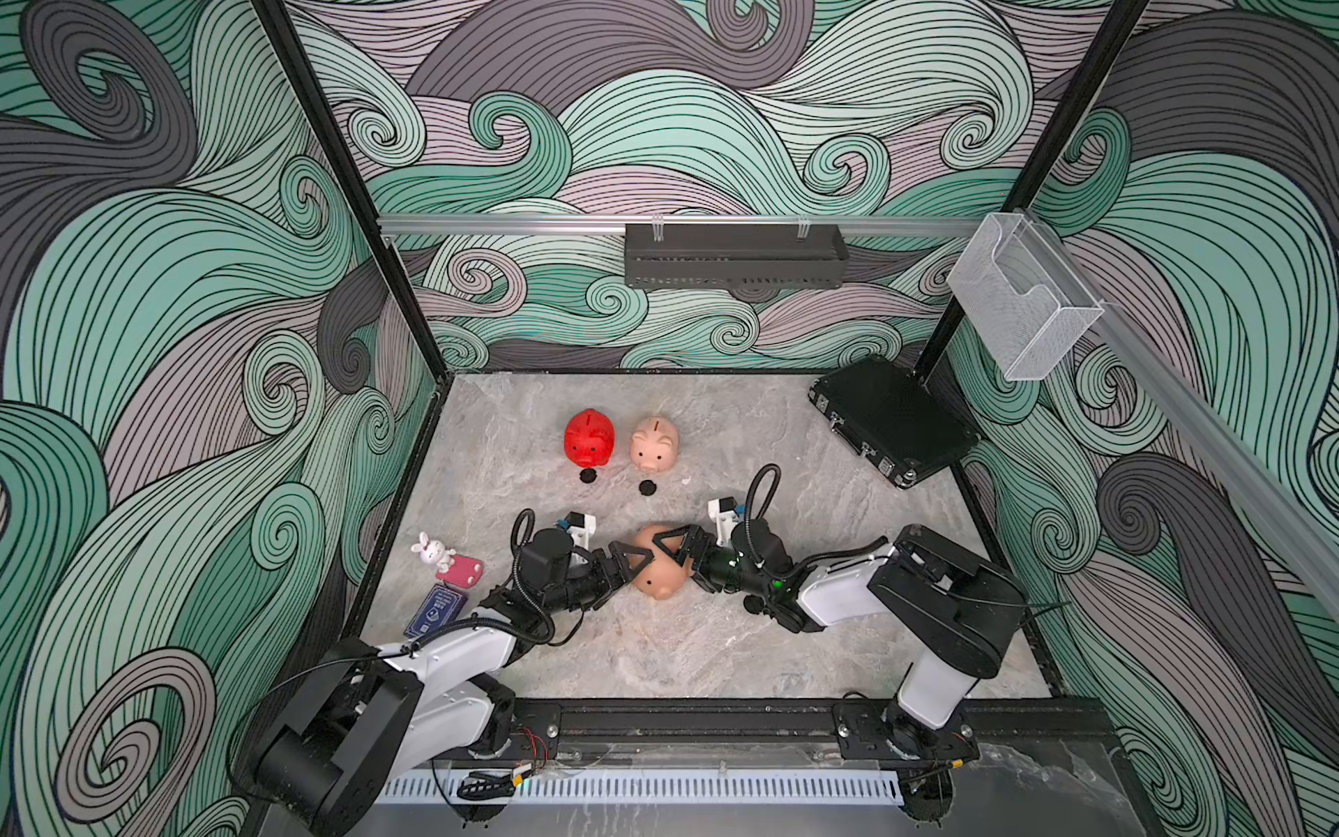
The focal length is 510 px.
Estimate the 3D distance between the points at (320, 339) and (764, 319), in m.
0.882
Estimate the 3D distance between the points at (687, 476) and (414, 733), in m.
0.646
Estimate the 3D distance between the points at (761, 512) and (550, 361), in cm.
65.5
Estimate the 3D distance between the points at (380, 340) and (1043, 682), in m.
1.324
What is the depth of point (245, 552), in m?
0.698
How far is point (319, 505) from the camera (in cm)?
84.6
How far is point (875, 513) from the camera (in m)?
0.994
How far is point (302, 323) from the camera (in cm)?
80.0
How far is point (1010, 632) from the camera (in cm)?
46.8
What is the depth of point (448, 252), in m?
1.038
